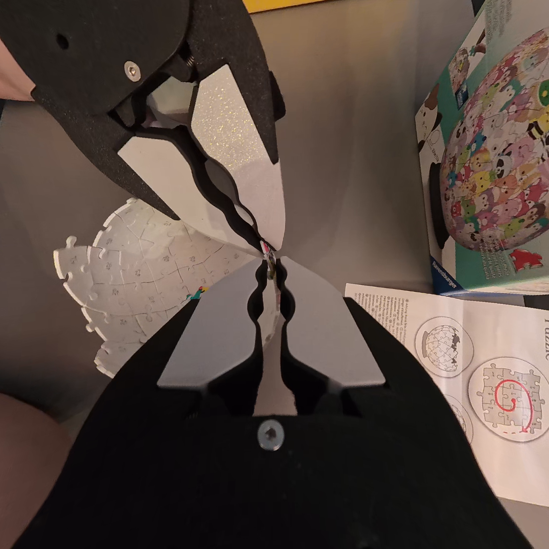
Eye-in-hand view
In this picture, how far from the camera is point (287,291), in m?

about 0.101 m

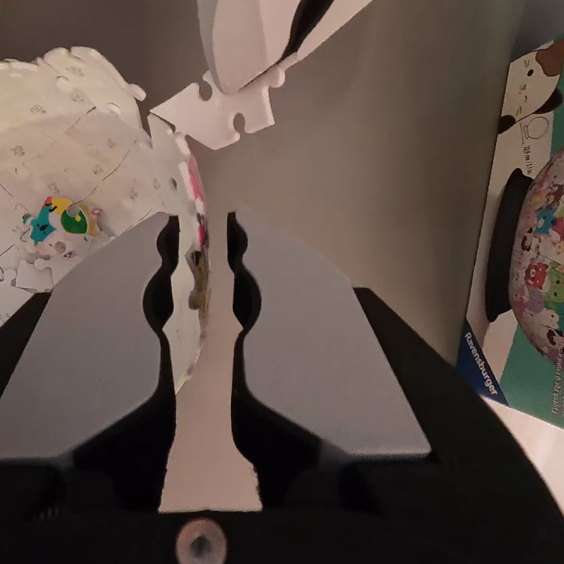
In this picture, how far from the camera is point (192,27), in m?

about 0.216 m

